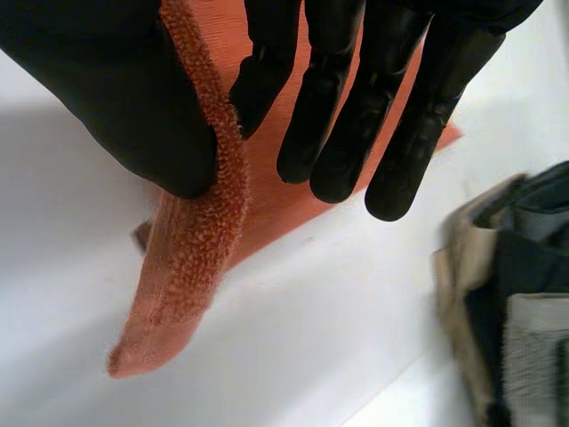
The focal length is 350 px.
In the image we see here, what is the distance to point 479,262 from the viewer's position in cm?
28.6

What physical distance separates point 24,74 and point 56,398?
15.1 centimetres

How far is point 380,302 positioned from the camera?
10.86 inches

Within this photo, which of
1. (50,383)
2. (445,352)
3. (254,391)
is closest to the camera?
(50,383)

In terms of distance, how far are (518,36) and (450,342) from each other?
0.400 m

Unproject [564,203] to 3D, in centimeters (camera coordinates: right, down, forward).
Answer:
(24.5, -0.6, 29.9)

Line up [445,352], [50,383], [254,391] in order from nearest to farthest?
[50,383]
[254,391]
[445,352]

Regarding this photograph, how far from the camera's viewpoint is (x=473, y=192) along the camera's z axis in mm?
359

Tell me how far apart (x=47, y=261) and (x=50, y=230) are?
0.046 ft

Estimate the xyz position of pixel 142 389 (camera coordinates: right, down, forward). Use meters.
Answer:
(-0.071, 0.091, 0.177)

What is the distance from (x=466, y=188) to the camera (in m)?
0.353

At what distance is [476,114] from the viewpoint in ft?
1.231

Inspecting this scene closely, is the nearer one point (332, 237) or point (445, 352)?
point (332, 237)

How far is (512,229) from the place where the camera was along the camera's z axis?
27.8 cm

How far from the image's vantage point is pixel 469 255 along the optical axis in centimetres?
29.0

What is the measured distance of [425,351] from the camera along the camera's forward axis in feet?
0.981

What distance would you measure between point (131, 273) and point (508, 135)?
1.416ft

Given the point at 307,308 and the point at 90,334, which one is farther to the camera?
the point at 307,308

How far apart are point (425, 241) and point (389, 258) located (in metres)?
0.050

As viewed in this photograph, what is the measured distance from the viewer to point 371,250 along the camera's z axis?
0.275m

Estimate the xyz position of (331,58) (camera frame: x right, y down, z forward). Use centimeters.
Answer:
(1.9, -5.7, 13.0)

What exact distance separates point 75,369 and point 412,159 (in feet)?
0.568

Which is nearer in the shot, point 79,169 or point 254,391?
point 79,169
